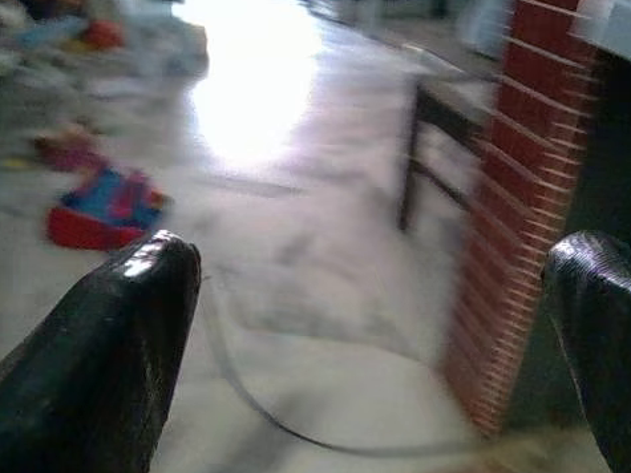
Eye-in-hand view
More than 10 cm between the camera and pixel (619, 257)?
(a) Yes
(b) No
(b)
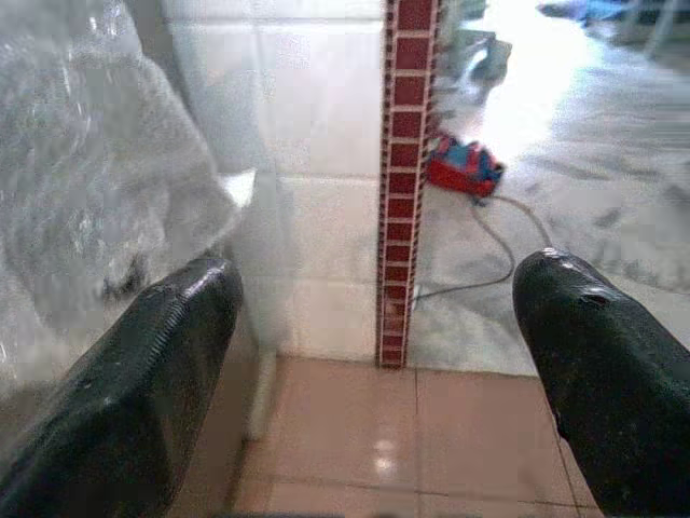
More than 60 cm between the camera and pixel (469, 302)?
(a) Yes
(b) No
(a)
